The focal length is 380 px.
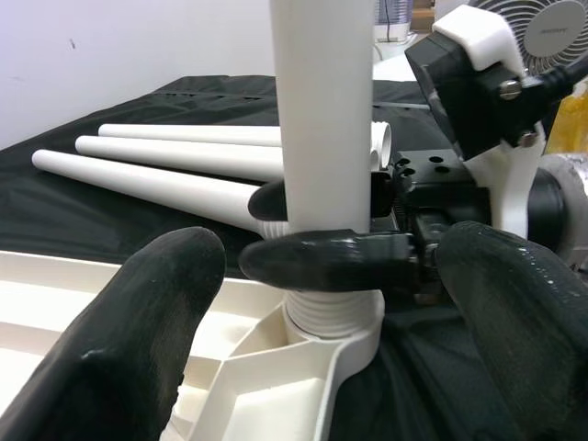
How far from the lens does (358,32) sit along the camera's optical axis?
0.132 m

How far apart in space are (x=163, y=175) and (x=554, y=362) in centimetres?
36.4

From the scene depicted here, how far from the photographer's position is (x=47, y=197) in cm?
41.1

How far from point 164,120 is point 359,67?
0.546 m

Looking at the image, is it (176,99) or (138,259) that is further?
(176,99)

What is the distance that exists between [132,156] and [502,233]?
0.457 meters

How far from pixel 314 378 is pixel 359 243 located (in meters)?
0.075

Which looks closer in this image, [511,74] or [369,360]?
[511,74]

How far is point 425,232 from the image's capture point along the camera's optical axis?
0.149 m

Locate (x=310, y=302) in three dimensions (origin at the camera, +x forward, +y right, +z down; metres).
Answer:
(0.176, 0.005, 0.040)

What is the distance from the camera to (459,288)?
0.089m

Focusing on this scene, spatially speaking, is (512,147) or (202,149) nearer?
(512,147)

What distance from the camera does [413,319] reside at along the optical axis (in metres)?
0.215

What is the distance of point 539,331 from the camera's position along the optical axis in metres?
0.062

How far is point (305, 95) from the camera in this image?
0.140m

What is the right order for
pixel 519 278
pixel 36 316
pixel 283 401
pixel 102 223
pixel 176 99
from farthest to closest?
1. pixel 176 99
2. pixel 102 223
3. pixel 36 316
4. pixel 283 401
5. pixel 519 278

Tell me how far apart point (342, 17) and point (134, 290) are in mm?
112

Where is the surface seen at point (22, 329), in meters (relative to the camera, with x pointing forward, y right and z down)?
(0.227, -0.171, 0.068)

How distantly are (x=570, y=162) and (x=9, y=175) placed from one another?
1.880 feet

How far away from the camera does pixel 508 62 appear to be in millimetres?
127

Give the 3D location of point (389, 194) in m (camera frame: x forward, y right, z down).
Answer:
(0.195, 0.046, -0.012)

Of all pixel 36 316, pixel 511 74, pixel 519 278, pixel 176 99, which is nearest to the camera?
pixel 519 278

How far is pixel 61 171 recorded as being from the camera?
442mm
